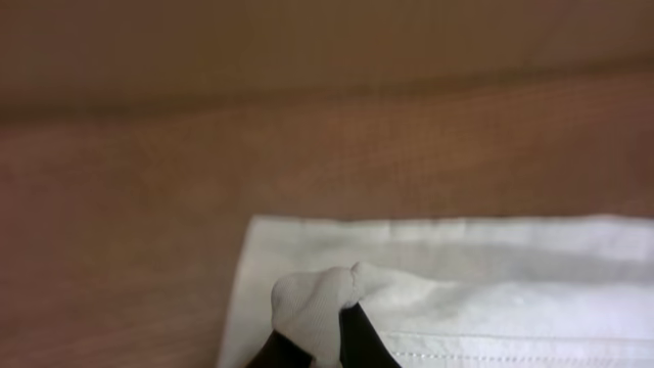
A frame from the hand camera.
Operator: What distance is there between the spot at 253,110 and the spot at 484,213, in m?
Robot: approx. 0.161 m
Operator: Depth estimate for the spot at 253,110, please. Use m.
Robot: approx. 0.223 m
Operator: Estimate depth: the spot at 142,32. Use m.
Robot: approx. 0.177 m
Operator: How far is the spot at 142,32 away from the spot at 400,45, in m?
Robot: approx. 0.160 m
Operator: Which object lies further away from the lens, the spot at 458,256 or the spot at 400,45?
Robot: the spot at 400,45
Operator: Estimate the camera's range to the spot at 237,159. Use m.
Robot: approx. 0.200 m
Operator: Please report the distance between the lens and the spot at 383,62. Use m.
Robot: approx. 0.241 m
